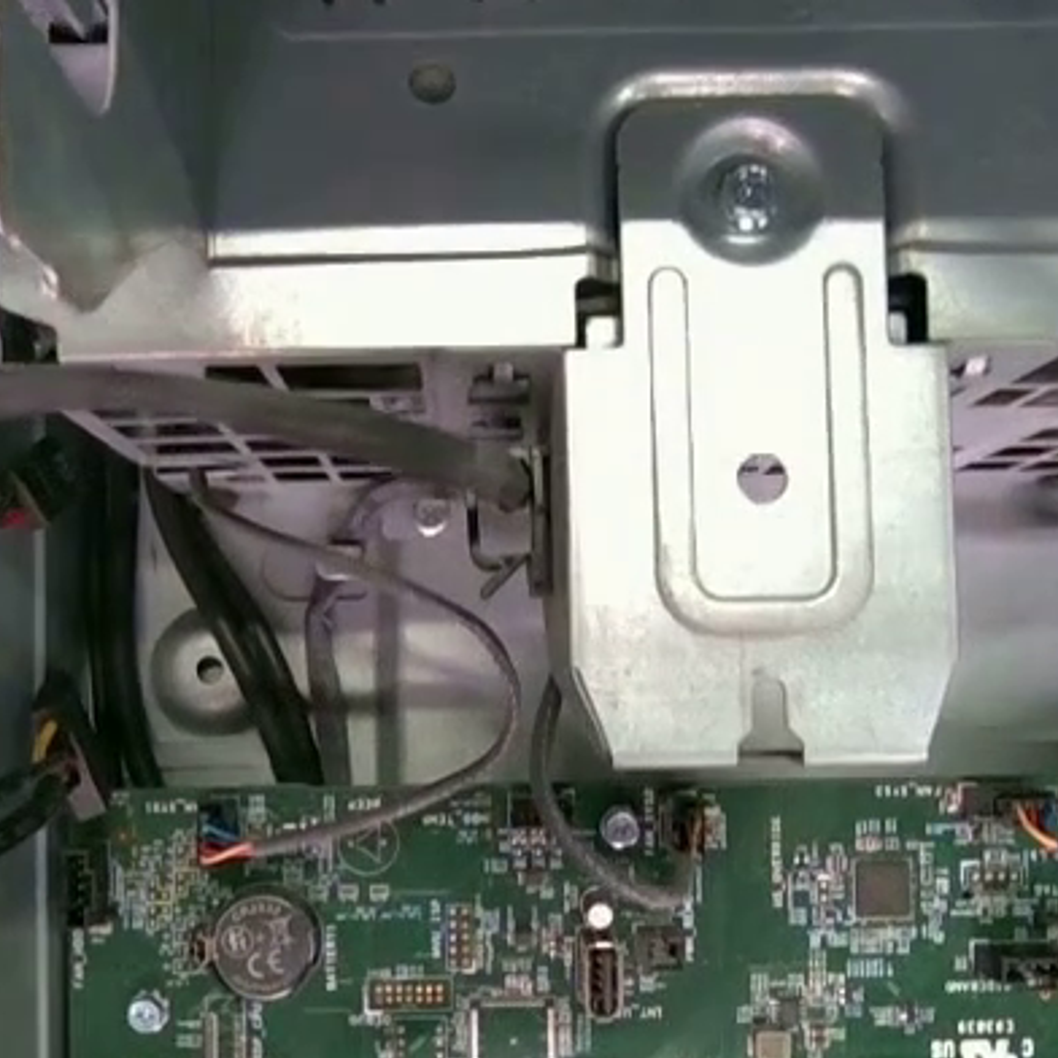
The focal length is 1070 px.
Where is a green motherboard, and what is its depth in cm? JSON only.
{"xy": [897, 1013], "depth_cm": 21.0}
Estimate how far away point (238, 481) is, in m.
0.215
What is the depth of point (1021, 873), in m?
0.211
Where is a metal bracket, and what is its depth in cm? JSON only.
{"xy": [784, 554], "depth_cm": 13.1}
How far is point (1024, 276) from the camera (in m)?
0.134
